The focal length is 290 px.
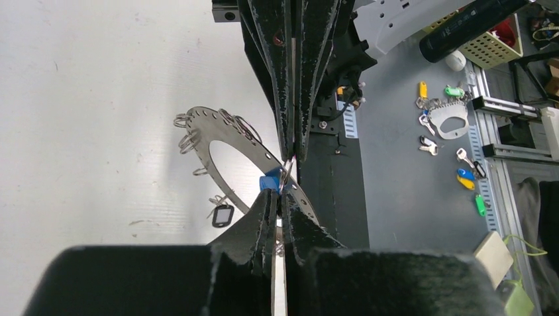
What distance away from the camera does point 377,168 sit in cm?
55.0

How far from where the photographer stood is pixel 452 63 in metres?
0.717

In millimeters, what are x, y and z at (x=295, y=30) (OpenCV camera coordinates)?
(6, -53, 119)

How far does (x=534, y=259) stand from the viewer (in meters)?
0.758

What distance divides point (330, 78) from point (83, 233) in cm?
40.9

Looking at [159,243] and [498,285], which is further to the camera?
[498,285]

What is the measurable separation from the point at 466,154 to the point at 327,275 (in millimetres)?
769

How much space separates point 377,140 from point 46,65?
54.2 cm

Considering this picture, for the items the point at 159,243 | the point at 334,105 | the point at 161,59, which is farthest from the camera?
the point at 334,105

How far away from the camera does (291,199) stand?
0.412 feet

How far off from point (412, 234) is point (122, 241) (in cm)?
48.8

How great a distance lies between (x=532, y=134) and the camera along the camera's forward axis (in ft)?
2.574

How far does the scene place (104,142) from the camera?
0.379 m

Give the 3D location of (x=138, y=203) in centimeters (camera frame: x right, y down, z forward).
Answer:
(-18.4, 6.0, 37.6)

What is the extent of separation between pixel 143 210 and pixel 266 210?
0.323 m

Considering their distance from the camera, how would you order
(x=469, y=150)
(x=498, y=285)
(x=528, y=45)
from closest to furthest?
1. (x=498, y=285)
2. (x=469, y=150)
3. (x=528, y=45)

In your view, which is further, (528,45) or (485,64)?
(528,45)

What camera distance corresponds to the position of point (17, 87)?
0.359 metres

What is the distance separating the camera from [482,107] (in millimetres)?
712

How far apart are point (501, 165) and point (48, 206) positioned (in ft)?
2.996

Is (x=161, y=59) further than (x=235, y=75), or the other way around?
(x=235, y=75)

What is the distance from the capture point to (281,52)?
0.121m

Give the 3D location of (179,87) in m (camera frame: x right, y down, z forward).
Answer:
(-0.151, -0.107, 0.438)
